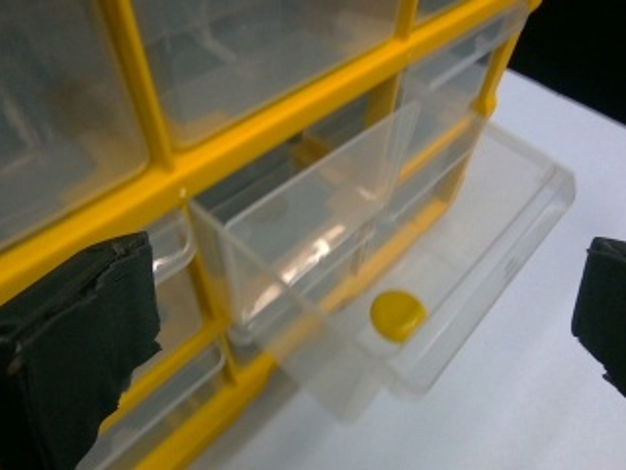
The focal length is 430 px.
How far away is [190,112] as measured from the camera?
13.0cm

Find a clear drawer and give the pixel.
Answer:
(380,265)

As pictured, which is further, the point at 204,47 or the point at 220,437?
the point at 220,437

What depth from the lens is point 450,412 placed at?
297 mm

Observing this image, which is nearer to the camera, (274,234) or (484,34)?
(274,234)

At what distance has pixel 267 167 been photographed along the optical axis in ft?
0.597

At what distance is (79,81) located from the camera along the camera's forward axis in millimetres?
104

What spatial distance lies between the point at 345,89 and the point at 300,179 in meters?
0.043

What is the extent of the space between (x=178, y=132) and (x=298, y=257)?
3.25 inches

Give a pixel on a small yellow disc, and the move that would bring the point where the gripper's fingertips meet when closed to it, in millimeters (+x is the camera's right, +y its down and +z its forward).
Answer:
(398, 316), offset (28, 32, 90)

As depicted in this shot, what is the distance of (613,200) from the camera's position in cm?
43.2

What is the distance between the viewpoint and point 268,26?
13.5cm

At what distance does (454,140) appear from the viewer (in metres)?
0.196

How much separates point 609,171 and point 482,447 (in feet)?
1.150

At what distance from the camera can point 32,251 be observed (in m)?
0.115

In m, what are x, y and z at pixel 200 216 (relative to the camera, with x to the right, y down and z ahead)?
(-0.037, -0.006, 0.143)

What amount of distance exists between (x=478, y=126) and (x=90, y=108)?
15.2 centimetres

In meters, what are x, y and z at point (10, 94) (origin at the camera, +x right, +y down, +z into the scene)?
(-0.067, -0.031, 0.096)

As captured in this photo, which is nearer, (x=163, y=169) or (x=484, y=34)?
(x=163, y=169)
